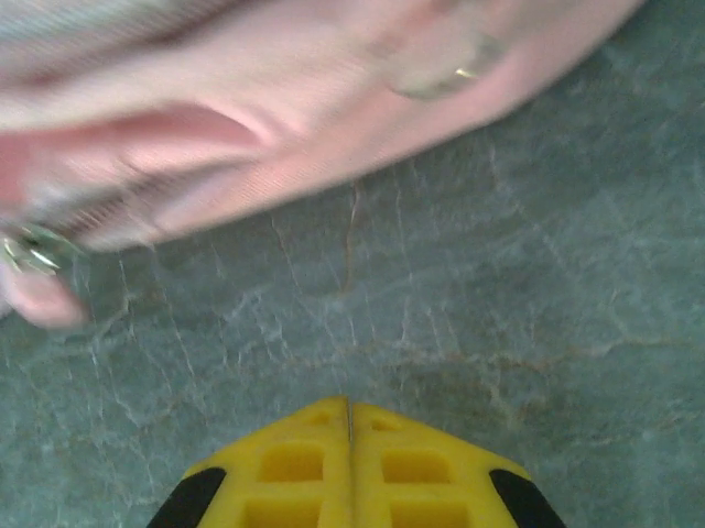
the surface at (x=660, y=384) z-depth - 4 in
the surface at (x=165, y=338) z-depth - 5 in
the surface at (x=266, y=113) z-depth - 4 in
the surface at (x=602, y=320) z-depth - 4 in
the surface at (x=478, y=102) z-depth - 4 in
